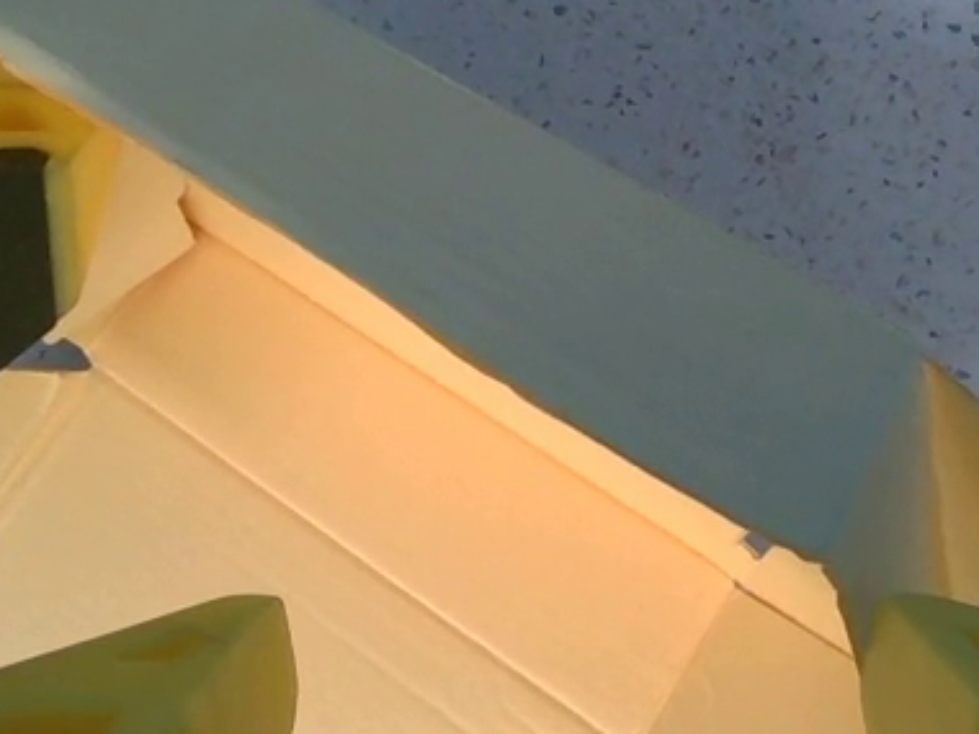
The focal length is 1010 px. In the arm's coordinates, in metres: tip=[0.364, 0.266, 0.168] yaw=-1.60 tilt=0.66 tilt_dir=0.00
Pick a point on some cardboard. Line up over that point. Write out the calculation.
Cardboard: pixel (555, 459)
Going straight down, the gripper lands at: (590, 547)
Offset right in the image ≈ -0.008 m
Offset up in the image ≈ 0.019 m
Image right, in the arm's axes = (cos(yaw), sin(yaw)) = (cos(-1.60), sin(-1.60)) = (-0.029, -1.000)
Image up, in the arm's axes = (-sin(yaw), cos(yaw)) = (1.000, -0.029)
Move = offset right × image right + offset up × image up = -0.008 × (-0.029, -1.000) + 0.019 × (1.000, -0.029) = (0.019, 0.007) m
New position = tip + move = (0.364, 0.266) + (0.019, 0.007) = (0.383, 0.273) m
Length of the move = √(0.019² + 0.007²) = 0.02025 m
Already lined up (within 0.02 m)? 0.02025 ≥ 0.02, so no
